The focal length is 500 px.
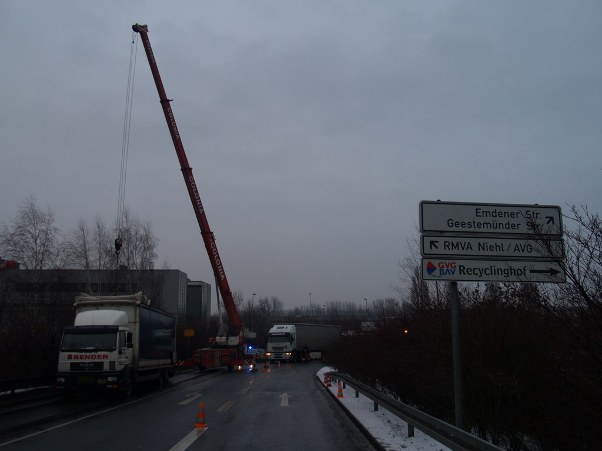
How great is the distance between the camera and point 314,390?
69.2 ft

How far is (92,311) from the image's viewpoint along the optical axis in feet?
63.6

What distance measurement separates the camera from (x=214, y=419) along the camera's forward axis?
1280 centimetres

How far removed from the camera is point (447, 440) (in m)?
6.43

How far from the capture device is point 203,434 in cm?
1054

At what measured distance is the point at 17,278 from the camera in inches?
1152

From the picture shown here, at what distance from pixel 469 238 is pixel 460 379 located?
203cm

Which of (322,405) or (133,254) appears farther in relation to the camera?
(133,254)

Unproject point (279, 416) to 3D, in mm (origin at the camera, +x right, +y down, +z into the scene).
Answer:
(-582, 5172, 13562)

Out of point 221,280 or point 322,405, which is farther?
point 221,280

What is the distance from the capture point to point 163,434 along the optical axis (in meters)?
10.6

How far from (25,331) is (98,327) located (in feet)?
19.8

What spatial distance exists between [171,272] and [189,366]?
125 feet

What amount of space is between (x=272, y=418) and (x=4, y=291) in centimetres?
1840

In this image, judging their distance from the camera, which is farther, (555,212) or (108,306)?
(108,306)

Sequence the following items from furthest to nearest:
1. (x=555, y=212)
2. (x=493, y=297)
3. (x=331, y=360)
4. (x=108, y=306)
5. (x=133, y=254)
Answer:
(x=133, y=254), (x=331, y=360), (x=108, y=306), (x=493, y=297), (x=555, y=212)

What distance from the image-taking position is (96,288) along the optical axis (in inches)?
1870

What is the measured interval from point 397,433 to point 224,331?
2659 centimetres

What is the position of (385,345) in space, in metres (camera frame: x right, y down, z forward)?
(2.22, 3.13, 13.10)

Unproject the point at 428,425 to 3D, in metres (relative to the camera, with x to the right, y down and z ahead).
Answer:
(1.91, 2.99, 7.47)

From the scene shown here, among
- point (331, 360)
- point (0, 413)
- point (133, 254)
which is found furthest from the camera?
point (133, 254)

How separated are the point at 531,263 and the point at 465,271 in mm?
935

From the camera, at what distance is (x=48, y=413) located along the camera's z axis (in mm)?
14195
